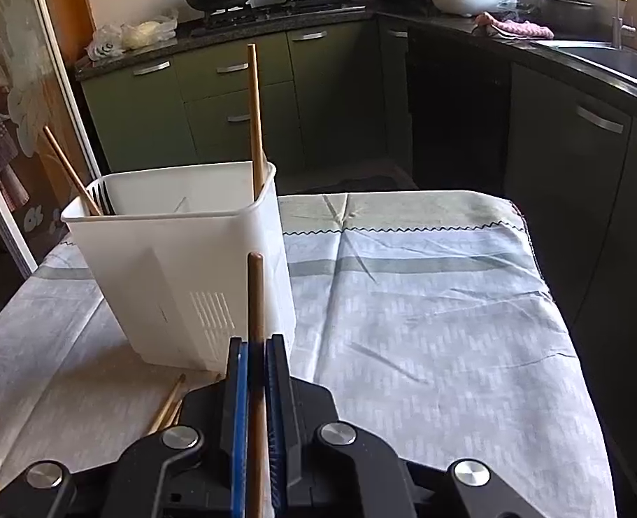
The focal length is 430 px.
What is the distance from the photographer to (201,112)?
1676mm

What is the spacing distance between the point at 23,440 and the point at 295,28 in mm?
1702

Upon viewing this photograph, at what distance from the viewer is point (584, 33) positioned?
103.8cm

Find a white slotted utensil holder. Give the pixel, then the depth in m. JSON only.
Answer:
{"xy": [182, 264], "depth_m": 0.260}

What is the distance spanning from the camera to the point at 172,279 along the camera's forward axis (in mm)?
271

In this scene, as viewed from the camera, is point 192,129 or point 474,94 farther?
point 192,129

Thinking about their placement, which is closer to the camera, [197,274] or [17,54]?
[197,274]

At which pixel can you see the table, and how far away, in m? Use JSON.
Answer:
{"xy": [428, 318], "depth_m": 0.363}

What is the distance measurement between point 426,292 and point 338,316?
8.6 centimetres

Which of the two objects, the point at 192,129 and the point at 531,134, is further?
the point at 192,129

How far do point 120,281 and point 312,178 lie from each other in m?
1.77

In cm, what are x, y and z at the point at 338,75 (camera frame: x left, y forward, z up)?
(-10.6, 172.9, 77.9)

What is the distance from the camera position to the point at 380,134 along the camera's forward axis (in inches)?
76.71

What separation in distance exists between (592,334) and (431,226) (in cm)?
70.2

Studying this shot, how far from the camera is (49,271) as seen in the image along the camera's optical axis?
18.79 inches

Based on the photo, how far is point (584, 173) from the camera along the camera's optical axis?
0.80m

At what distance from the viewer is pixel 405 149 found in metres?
1.81

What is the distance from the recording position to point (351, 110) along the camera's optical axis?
1.84 metres

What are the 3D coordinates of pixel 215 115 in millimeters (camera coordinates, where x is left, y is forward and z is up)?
(422, 1701, 601)
